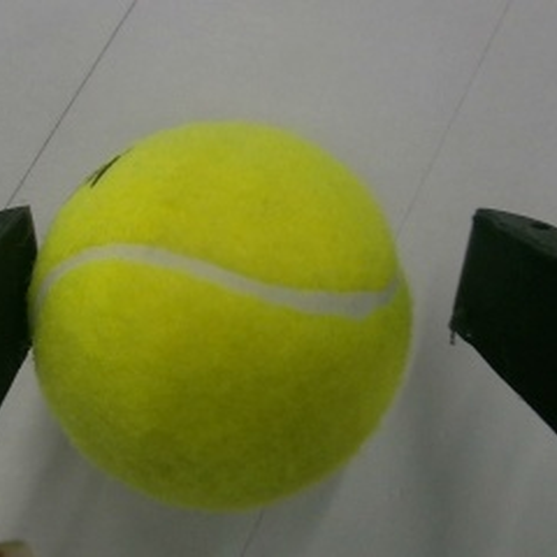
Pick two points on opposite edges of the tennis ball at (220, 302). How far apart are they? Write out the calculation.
Real span ≈ 5.5 cm
Edges: (220, 124), (220, 509)
Span in the image = 509 − 124 = 385 px
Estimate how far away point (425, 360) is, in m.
0.127
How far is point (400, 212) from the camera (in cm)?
13.3
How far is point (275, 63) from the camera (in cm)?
13.7
